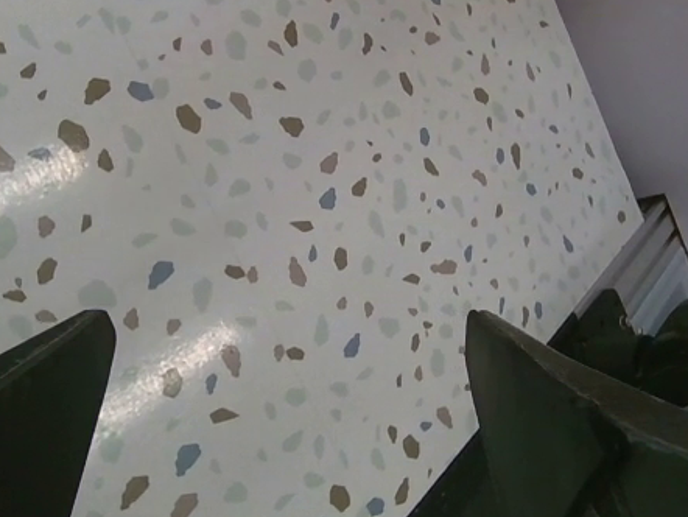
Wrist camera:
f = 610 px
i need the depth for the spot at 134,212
around 33.3 cm
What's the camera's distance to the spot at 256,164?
around 38.9 cm
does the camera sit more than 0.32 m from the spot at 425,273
yep
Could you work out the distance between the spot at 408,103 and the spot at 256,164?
around 16.2 cm
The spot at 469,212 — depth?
around 52.1 cm
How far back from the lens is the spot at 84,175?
around 31.8 cm
